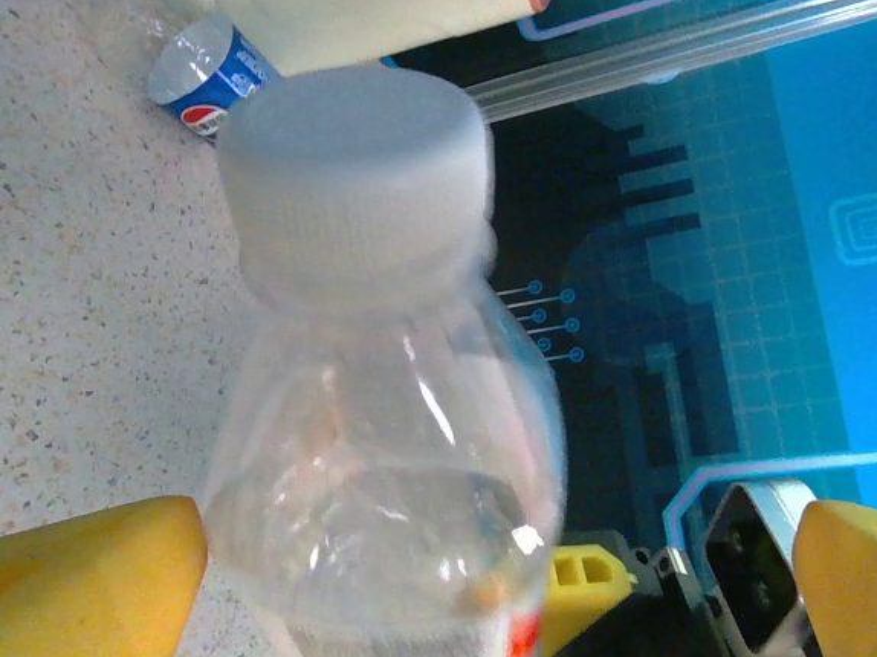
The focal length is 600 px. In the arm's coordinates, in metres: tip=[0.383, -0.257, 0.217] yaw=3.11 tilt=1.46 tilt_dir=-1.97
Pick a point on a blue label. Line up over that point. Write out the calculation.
Blue label: at (202, 109)
Spot straight below the gripper: (432, 539)
Offset right in the image ≈ 0.015 m (measured parallel to the ground, though from here the point appears left of the landing spot)
Offset up in the image ≈ 0.238 m
Image right, in the arm's axes = (cos(yaw), sin(yaw)) = (cos(3.11), sin(3.11)) = (-1.000, 0.032)
Image up, in the arm's axes = (-sin(yaw), cos(yaw)) = (-0.032, -1.000)
Move = offset right × image right + offset up × image up = 0.015 × (-1.000, 0.032) + 0.238 × (-0.032, -1.000) = (-0.023, -0.238) m
New position = tip + move = (0.383, -0.257) + (-0.023, -0.238) = (0.360, -0.495) m
Length of the move = √((-0.023)² + (-0.238)²) = 0.239 m
Lined up before moving (within 0.02 m)? 0.239 ≥ 0.02, so no
